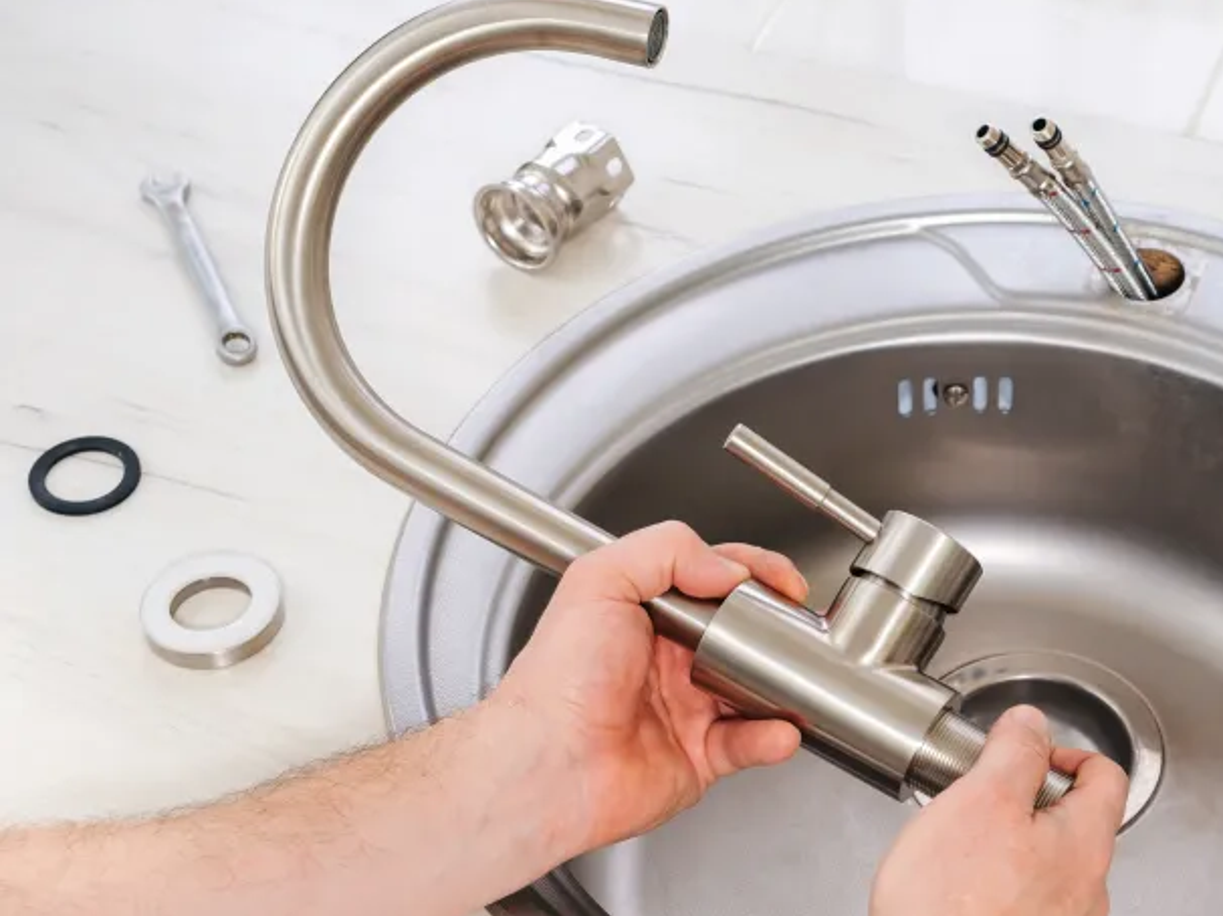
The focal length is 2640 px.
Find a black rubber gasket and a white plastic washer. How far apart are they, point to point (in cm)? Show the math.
Black rubber gasket: pixel (85, 503), depth ≈ 112.8 cm
White plastic washer: pixel (218, 636), depth ≈ 107.3 cm
Offset across the image ≈ 9.0 cm
Depth offset = 112.8 - 107.3 = 5.5 cm
Distance = √(offset across the image² + depth offset²) = √(9.0² + 5.5²) = 10.5 cm
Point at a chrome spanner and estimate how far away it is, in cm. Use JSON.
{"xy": [200, 265], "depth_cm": 121.1}
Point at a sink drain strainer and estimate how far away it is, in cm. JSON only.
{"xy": [1070, 711], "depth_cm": 125.1}
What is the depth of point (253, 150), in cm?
127.7
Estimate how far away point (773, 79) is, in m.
1.301
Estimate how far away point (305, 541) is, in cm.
111.4
